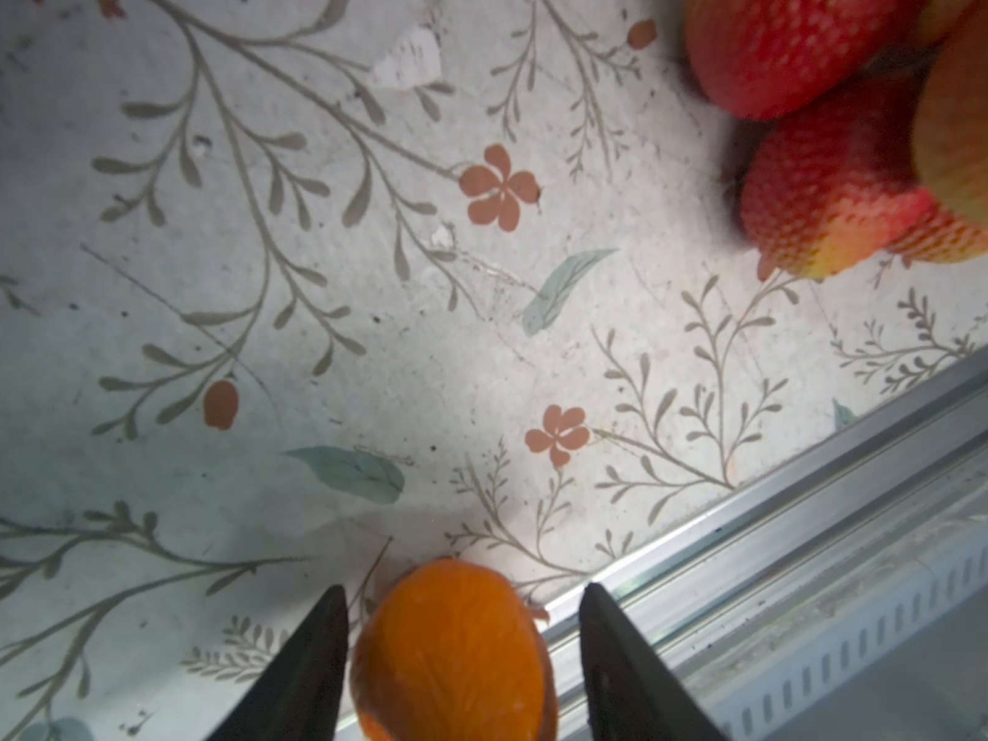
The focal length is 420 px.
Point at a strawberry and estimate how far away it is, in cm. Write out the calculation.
Location: (834, 196)
Edge pixels: (806, 107), (877, 250)
Size in pixels = sqrt((877 - 806)^2 + (250 - 107)^2) = 160 px
Real size: about 3.4 cm
Distance from the camera = focal length * real size / size in pixels = 420 * 3.4 / 160 = 8.9 cm
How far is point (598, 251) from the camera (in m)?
0.109
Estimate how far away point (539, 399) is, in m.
0.115
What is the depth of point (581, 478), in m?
0.126
